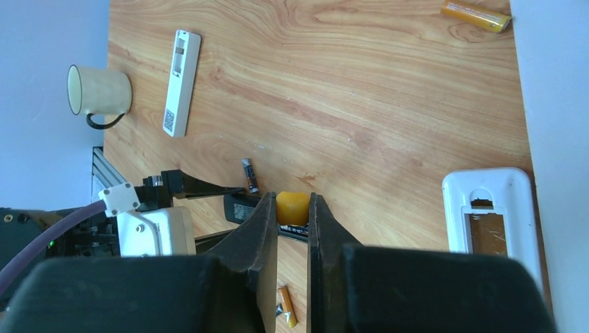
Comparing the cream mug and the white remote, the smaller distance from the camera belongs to the white remote.
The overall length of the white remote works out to 15cm.
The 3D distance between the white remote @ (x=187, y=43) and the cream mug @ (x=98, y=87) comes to 24cm.
